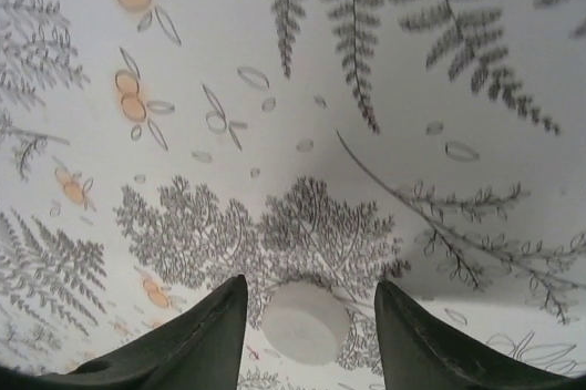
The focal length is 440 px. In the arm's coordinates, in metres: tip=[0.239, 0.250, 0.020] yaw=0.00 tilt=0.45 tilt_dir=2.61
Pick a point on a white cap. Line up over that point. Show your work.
White cap: at (305, 322)
Going straight down, the gripper lands at: (320, 271)
Error right in the picture ≈ -0.004 m
Error up in the picture ≈ -0.022 m
Picture right, in the arm's axes = (cos(yaw), sin(yaw)) = (cos(0.00), sin(0.00)) = (1.000, 0.000)
Picture up, in the arm's axes = (-sin(yaw), cos(yaw)) = (0.000, 1.000)
Move = error right * picture right + error up * picture up = -0.004 * (1.000, 0.000) + (-0.022) * (0.000, 1.000) = (-0.004, -0.022) m
Goal = tip + move = (0.239, 0.250) + (-0.004, -0.022) = (0.235, 0.228) m
Length of the move = sqrt((-0.004)^2 + (-0.022)^2) = 0.022 m
Already lined up (within 0.02 m)? 0.022 >= 0.02, so no
